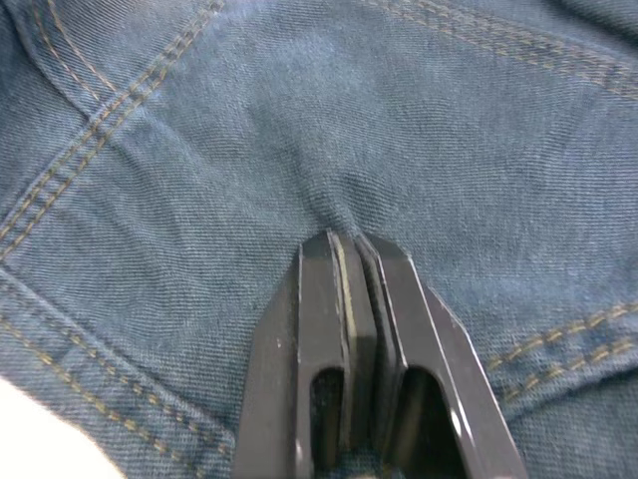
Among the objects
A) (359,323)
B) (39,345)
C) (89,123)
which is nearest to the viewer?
(359,323)

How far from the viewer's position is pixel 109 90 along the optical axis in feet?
0.381

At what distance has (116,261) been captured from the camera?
9.8 cm

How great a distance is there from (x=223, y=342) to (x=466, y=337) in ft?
0.163

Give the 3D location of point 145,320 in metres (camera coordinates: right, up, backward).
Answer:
(-0.039, -0.019, -0.089)

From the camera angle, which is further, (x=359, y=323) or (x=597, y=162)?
(x=597, y=162)

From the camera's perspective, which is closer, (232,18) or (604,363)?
(604,363)

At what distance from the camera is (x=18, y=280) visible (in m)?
0.092

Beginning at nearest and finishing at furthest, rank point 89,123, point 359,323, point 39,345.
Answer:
point 359,323 → point 39,345 → point 89,123

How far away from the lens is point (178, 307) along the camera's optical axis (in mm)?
91

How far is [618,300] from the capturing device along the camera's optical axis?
0.080m

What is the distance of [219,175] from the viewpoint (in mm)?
107

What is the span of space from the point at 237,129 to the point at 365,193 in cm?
4.2

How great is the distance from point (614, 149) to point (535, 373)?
6.7 centimetres

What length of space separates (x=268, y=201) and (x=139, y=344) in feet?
0.151

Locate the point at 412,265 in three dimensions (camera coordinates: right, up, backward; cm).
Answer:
(1.7, -0.5, -7.2)

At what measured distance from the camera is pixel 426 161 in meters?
0.105

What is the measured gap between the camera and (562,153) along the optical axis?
0.338ft

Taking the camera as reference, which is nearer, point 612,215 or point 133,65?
point 612,215

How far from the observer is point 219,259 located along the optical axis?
9.7 cm

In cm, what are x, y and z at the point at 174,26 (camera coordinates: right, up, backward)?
(-4.6, 6.9, -12.5)

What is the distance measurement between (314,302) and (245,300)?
3.1 centimetres

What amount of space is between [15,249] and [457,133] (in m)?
0.119
